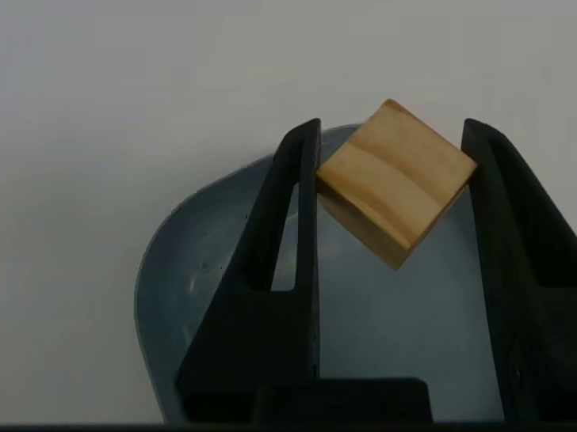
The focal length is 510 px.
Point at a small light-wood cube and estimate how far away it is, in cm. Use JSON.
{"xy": [392, 177], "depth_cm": 10.7}
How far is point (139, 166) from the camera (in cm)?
23.1
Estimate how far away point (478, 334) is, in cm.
19.8
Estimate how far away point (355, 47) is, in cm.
24.1
